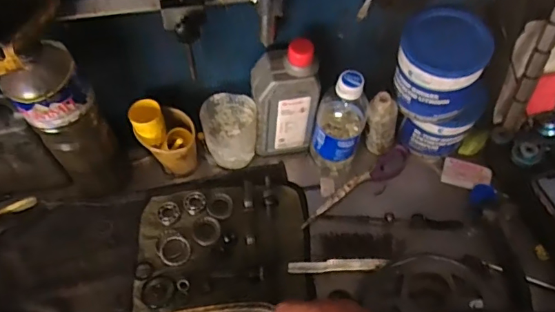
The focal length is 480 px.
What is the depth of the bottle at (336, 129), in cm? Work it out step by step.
Edge pixels: (360, 72), (325, 174)
Actual span ~ 14.1 cm
Apparent span = sqrt((360 - 325)**2 + (174 - 72)**2) = 108 px
Depth = focal length * actual span / apparent span = 480 * 14.1 / 108 = 62.7 cm
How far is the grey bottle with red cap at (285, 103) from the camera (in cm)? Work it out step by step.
Edge pixels: (291, 40), (301, 151)
Actual span ~ 14.4 cm
Apparent span = sqrt((301 - 291)**2 + (151 - 40)**2) = 111 px
Depth = focal length * actual span / apparent span = 480 * 14.4 / 111 = 62.3 cm
